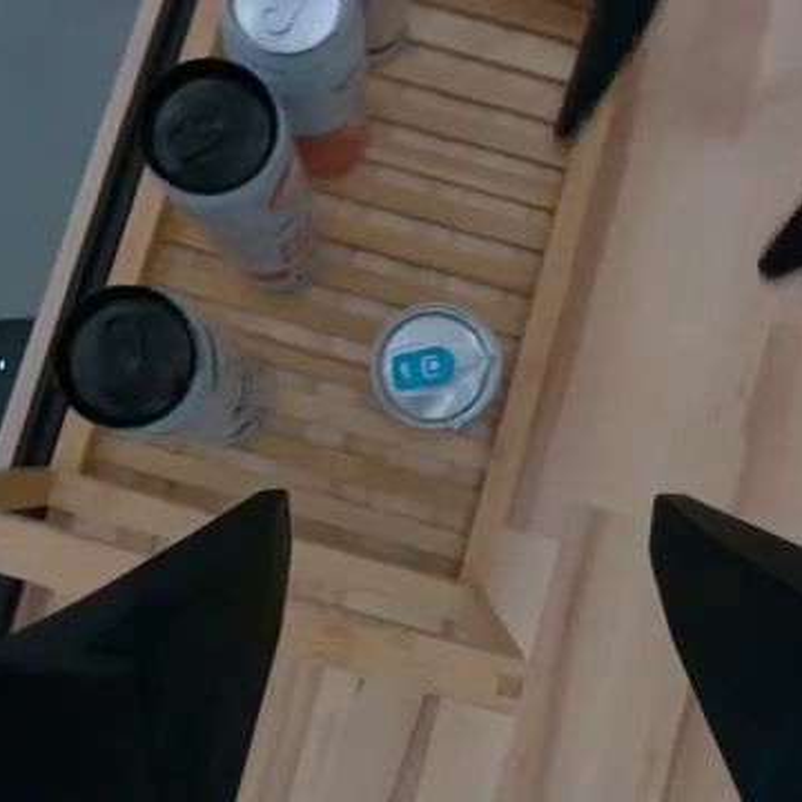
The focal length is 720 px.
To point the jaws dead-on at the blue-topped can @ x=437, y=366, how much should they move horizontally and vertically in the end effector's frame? The sideways and vertical offset from the gripper's axis to the blue-topped can @ x=437, y=366 is 0.2 inches left and 1.1 inches down.
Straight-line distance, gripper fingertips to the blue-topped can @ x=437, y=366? The blue-topped can @ x=437, y=366 lies roughly 7.1 inches from the fingertips.
